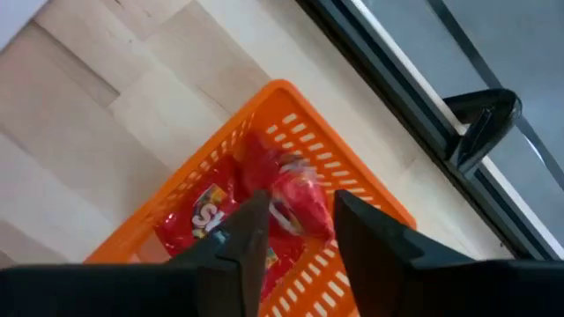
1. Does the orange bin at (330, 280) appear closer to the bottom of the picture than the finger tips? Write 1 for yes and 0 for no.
1
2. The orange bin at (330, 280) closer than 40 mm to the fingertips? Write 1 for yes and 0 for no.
0
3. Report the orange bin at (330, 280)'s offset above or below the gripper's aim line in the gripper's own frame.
down by 70 mm
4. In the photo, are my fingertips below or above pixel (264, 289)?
above
